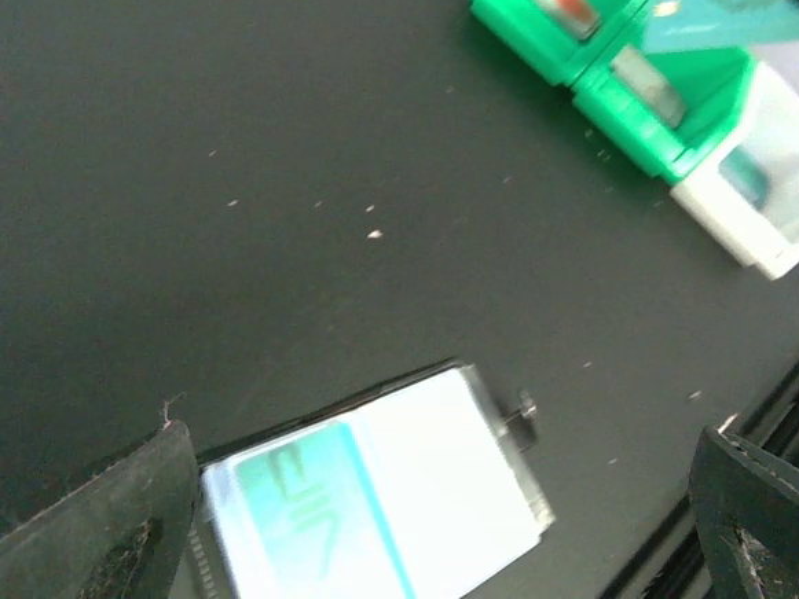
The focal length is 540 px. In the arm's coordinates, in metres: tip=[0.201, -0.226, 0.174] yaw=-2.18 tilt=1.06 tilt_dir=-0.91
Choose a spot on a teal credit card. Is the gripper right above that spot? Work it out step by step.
Teal credit card: at (735, 2)
Going straight down, the gripper lands at: (267, 532)
Gap right in the picture ≈ 0.175 m
Gap up in the picture ≈ 0.261 m
Picture right, in the arm's axes = (cos(yaw), sin(yaw)) = (cos(-2.18), sin(-2.18)) = (-0.572, -0.820)
Picture up, in the arm's axes = (-sin(yaw), cos(yaw)) = (0.820, -0.572)
Move = gap right × picture right + gap up × picture up = 0.175 × (-0.572, -0.820) + 0.261 × (0.820, -0.572) = (0.114, -0.293) m
Target = tip + move = (0.201, -0.226) + (0.114, -0.293) = (0.315, -0.519) m
Length of the move = √(0.114² + (-0.293)²) = 0.314 m
Lined up (within 0.02 m)? 0.314 ≥ 0.02, so no
